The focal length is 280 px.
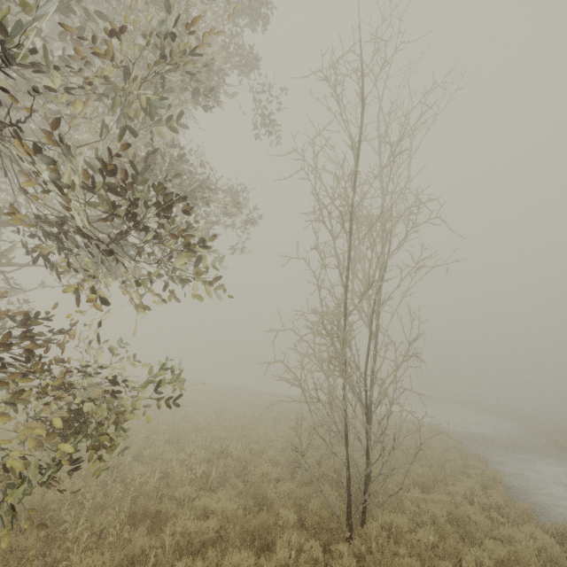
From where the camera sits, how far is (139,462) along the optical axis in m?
8.65

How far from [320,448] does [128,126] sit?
13503mm

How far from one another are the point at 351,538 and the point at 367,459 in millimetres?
1565

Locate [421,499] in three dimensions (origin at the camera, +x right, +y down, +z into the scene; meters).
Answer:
(4.32, 6.76, 8.88)

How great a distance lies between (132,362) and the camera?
5.45 meters

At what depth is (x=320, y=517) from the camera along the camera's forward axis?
6309 mm

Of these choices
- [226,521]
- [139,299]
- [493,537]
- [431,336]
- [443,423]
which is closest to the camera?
[139,299]

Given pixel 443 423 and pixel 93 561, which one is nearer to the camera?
pixel 93 561

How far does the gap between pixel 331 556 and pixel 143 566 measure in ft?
11.7

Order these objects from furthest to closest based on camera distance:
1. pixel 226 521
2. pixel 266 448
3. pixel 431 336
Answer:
pixel 431 336 → pixel 266 448 → pixel 226 521

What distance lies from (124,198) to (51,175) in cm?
68

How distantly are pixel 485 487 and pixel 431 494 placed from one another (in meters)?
3.22

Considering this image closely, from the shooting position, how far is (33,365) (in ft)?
11.8

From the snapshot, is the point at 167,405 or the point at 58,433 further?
the point at 167,405

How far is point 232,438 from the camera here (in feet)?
37.0

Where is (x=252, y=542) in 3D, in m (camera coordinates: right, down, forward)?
(-0.64, 5.40, 5.90)

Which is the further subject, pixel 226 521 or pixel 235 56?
pixel 235 56

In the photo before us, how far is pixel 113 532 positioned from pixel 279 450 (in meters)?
8.34

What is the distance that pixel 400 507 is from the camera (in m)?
7.90
